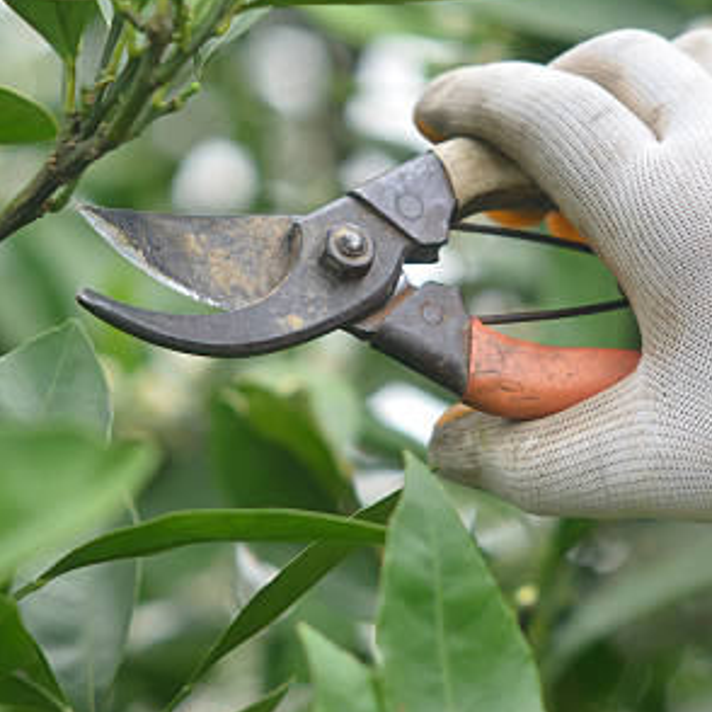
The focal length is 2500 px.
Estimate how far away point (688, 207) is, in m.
0.644
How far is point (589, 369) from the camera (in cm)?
66.9
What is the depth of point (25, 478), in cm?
44.1
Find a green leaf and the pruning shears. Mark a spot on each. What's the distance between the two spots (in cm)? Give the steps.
Green leaf: at (78, 596), depth: about 64.7 cm
Pruning shears: at (354, 284), depth: about 63.6 cm
Difference in the image plane: about 10.7 cm
Depth difference = 64.7 - 63.6 = 1.1 cm
Total distance = sqrt(difference in the image plane^2 + depth difference^2) = sqrt(10.7^2 + 1.1^2) = 10.8 cm
